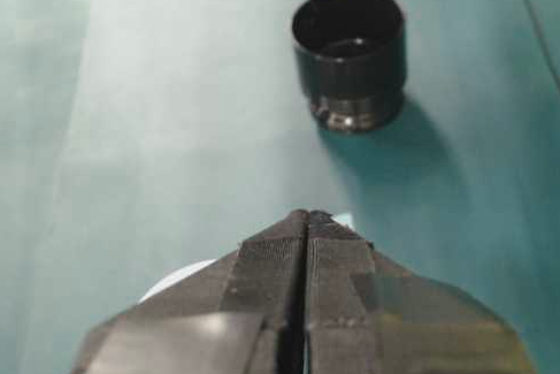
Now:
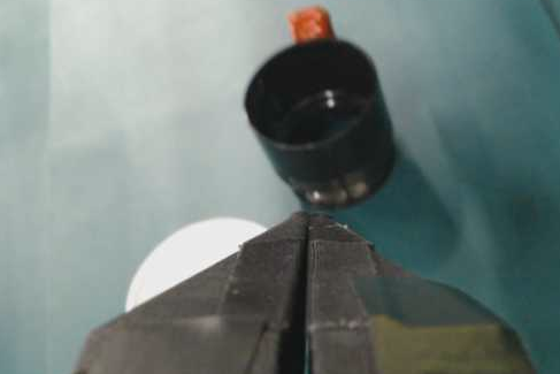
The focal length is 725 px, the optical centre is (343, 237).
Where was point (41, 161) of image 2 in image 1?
[53, 172]
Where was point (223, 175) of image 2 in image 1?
[233, 216]
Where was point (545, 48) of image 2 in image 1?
out of view
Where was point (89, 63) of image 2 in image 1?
[116, 86]
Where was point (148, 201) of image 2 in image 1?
[155, 229]
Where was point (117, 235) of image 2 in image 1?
[118, 257]
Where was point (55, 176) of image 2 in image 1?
[65, 189]
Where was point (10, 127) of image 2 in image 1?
[27, 133]
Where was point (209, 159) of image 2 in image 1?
[222, 198]
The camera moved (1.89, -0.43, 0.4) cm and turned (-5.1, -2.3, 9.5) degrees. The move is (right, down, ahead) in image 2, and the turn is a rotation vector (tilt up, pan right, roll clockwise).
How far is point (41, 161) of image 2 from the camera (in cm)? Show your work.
Same point in image 1: (53, 172)
Lens distortion: small
Without the rotation = (53, 172) rotated by (5.1, 2.3, -9.5) degrees = (72, 154)
Shift in x = 72 - 41 = 31 px
Pixels from centre = 72 - 343 = -271 px
Depth = (focal length · move right - pixels from centre · move ahead) / shift = (725 · 1.89 - (-271) · 0.4) / 31 = (1370.25 - (-108.4)) / 31 = 1478.65 / 31 = 47.7 cm
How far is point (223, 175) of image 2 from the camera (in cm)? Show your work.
Same point in image 1: (233, 216)
Lens distortion: small
Without the rotation = (233, 216) rotated by (5.1, 2.3, -9.5) degrees = (255, 168)
Shift in x = 255 - 223 = 32 px
Pixels from centre = 255 - 343 = -88 px
Depth = (focal length · move right - pixels from centre · move ahead) / shift = (725 · 1.89 - (-88) · 0.4) / 32 = (1370.25 - (-35.2)) / 32 = 1405.45 / 32 = 43.9 cm
